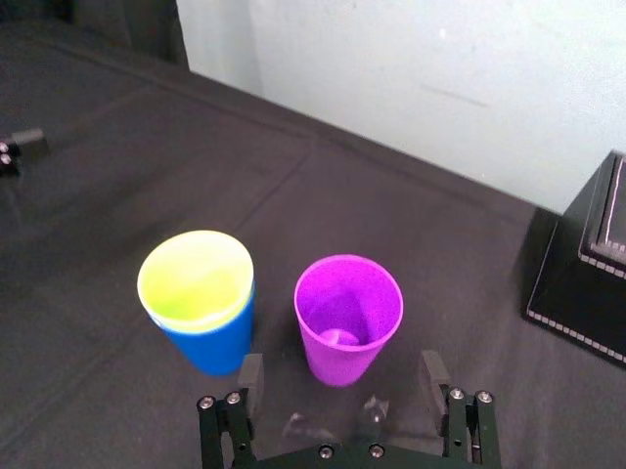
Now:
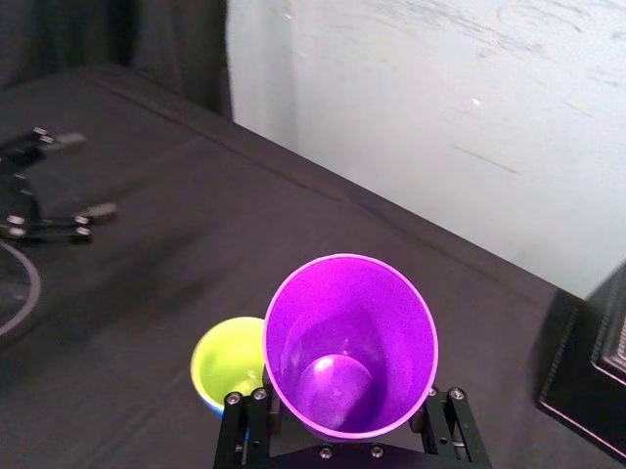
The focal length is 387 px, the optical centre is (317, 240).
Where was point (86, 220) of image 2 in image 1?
[8, 146]
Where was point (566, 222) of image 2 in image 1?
[542, 154]
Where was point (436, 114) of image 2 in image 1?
[403, 52]
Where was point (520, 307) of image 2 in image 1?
[501, 226]
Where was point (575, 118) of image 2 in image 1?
[545, 39]
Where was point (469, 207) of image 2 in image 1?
[444, 150]
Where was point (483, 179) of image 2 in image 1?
[456, 118]
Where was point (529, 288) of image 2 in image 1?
[508, 208]
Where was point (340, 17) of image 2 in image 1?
out of view
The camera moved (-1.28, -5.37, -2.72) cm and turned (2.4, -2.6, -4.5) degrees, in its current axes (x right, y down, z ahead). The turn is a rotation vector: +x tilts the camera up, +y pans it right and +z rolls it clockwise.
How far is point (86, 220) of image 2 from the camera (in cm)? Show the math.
Match in image 1: (8, 146)
Lens distortion: small
Without the rotation = (8, 146) rotated by (-2.4, 2.6, 4.5) degrees = (46, 144)
Shift in y = 144 − 220 = -76 px
Pixels from centre = 144 − 240 = -96 px
Depth = (focal length × move down − pixels from centre × move ahead) / shift = (387 × (-5.37) − (-96) × (-2.72)) / (-76) = (-2078.19 − 261.12) / (-76) = -2339.31 / (-76) = 30.8 cm
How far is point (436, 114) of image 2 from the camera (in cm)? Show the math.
Match in image 1: (403, 52)
Lens distortion: small
Without the rotation = (403, 52) rotated by (-2.4, 2.6, 4.5) degrees = (434, 77)
Shift in y = 77 − 114 = -37 px
Pixels from centre = 77 − 240 = -163 px
Depth = (focal length × move down − pixels from centre × move ahead) / shift = (387 × (-5.37) − (-163) × (-2.72)) / (-37) = (-2078.19 − 443.36) / (-37) = -2521.55 / (-37) = 68.2 cm
